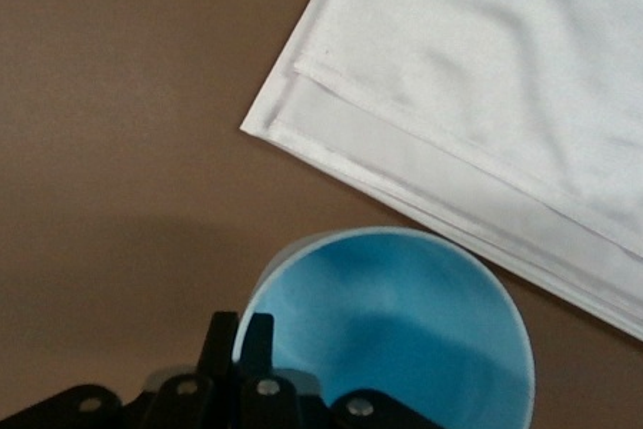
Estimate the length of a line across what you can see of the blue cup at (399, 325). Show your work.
True size ~ 7.8 cm
Edges: (261, 278), (533, 371)
Size in the image = sqrt((533 - 261)**2 + (371 - 278)**2) = 287 px
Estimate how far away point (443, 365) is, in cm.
17.7
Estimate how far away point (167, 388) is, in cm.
11.9
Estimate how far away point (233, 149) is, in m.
0.30
